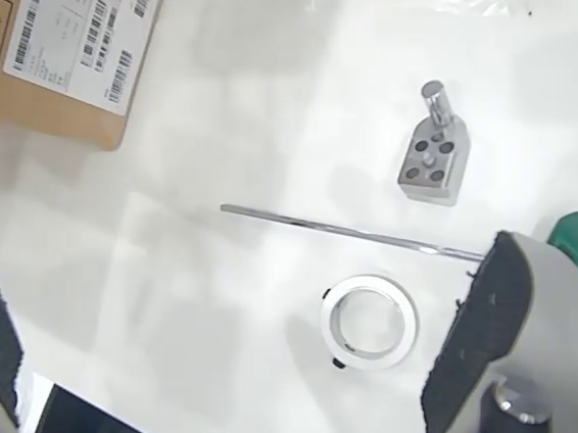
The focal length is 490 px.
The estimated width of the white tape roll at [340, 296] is 5.1 centimetres.
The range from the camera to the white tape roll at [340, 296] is 26.4 centimetres.
